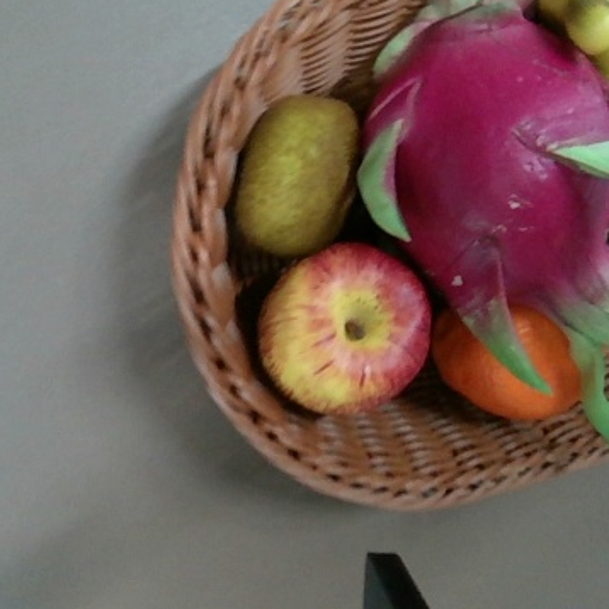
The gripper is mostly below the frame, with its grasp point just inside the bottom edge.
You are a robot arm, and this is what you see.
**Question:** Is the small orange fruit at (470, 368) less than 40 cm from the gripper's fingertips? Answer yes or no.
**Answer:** yes

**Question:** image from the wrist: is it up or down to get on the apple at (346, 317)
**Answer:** up

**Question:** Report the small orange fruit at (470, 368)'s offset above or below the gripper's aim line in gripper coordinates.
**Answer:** 3.8 cm up

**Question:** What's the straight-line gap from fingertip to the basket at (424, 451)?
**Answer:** approx. 18.7 cm

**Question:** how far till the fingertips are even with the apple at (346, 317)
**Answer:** approx. 10.8 cm

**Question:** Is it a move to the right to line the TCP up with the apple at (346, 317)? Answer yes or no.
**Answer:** yes

